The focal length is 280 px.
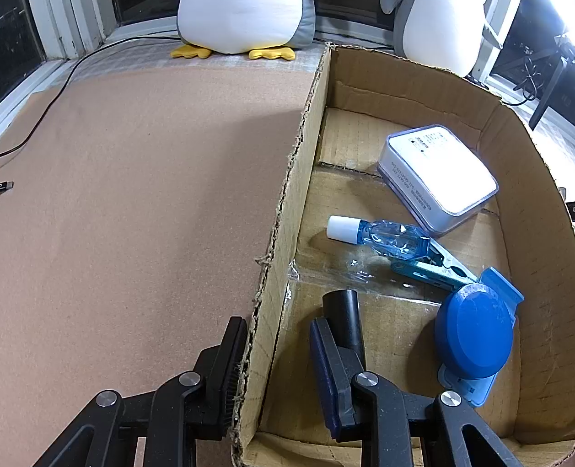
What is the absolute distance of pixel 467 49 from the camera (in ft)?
0.85

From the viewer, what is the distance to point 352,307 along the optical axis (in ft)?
0.39

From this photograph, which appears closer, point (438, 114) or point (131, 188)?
point (131, 188)

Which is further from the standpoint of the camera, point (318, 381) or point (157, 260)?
point (157, 260)

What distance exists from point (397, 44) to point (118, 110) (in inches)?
14.30

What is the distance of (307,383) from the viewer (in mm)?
115

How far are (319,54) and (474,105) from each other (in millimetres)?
212

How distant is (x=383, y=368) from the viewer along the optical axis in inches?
4.66

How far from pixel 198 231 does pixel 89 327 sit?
0.285 ft

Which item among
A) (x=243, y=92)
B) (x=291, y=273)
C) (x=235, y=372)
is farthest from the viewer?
(x=243, y=92)

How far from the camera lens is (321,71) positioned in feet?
0.50

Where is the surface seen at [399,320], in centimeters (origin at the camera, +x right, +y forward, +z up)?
(5.8, 13.2, -4.4)

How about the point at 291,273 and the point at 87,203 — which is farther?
the point at 87,203

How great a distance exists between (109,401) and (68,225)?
15.3 cm

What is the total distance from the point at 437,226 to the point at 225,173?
0.14 meters

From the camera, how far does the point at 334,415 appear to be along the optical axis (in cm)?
6.8

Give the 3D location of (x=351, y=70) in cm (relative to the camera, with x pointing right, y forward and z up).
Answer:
(5.4, 20.0, 13.5)

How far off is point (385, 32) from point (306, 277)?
435 mm

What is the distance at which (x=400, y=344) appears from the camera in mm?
125

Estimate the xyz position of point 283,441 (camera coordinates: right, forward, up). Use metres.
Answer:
(-0.001, 0.097, -0.089)

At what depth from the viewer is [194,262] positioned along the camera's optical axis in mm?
149

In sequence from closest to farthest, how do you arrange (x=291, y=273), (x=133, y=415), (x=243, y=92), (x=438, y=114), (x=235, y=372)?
(x=133, y=415) < (x=235, y=372) < (x=291, y=273) < (x=438, y=114) < (x=243, y=92)

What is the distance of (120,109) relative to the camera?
230 mm
